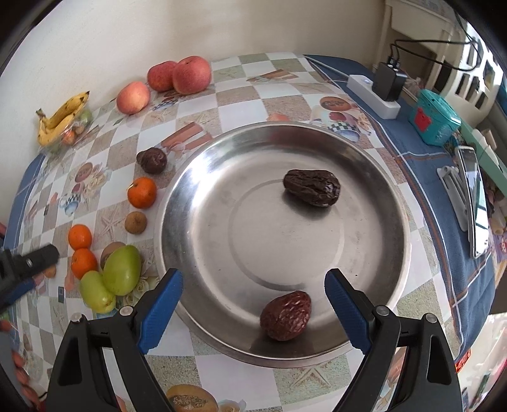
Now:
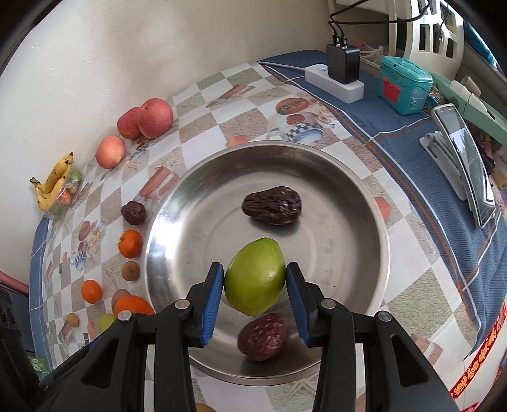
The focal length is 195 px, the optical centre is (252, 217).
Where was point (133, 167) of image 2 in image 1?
[157, 117]
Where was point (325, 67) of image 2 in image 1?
[369, 80]
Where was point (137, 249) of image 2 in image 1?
[150, 199]
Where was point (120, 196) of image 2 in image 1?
[136, 143]
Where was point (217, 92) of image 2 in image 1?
[259, 70]
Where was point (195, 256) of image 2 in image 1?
[218, 219]
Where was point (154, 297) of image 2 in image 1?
[166, 254]
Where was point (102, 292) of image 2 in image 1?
[92, 242]
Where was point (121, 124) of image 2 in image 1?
[153, 73]
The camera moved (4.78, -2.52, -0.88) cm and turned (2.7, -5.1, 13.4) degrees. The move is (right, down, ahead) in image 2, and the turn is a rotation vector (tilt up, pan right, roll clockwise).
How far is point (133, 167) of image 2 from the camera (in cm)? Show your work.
In image 1: (157, 117)
Lens distortion: too large to triangulate
Estimated depth ~ 29.5 cm
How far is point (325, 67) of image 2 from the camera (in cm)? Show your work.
In image 1: (369, 80)
Lens distortion: too large to triangulate
Estimated depth ~ 26.3 cm
